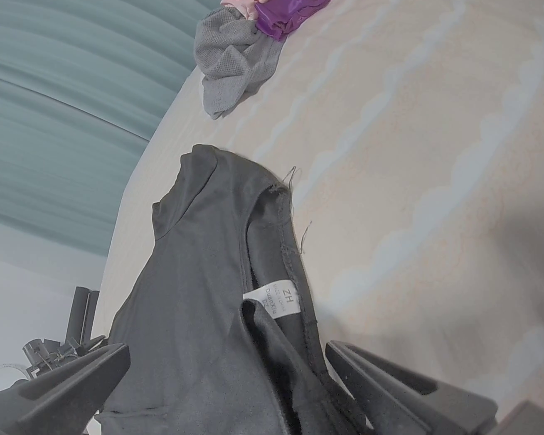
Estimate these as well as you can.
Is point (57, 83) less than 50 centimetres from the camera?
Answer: No.
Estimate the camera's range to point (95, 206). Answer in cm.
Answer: Roughly 162.1 centimetres.
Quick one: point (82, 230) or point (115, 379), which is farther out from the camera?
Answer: Point (82, 230) lies farther out.
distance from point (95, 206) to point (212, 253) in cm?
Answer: Straight line: 215.8 centimetres.
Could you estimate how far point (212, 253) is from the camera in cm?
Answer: Close to 19.8 centimetres.
